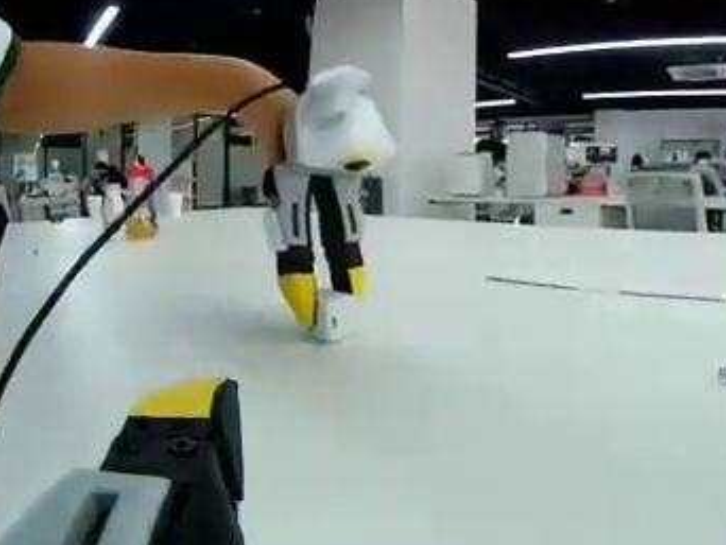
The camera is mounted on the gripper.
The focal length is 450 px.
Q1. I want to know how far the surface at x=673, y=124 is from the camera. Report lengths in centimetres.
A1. 427.5 centimetres.

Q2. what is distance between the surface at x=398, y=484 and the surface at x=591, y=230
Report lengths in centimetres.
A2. 101.8 centimetres.

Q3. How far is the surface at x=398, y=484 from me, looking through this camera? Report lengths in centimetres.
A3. 19.0 centimetres.

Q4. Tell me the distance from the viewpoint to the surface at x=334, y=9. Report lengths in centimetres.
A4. 346.4 centimetres.

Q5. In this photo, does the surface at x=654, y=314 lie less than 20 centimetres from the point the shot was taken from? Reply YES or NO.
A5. NO.

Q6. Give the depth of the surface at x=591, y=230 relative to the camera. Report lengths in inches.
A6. 40.1 inches.

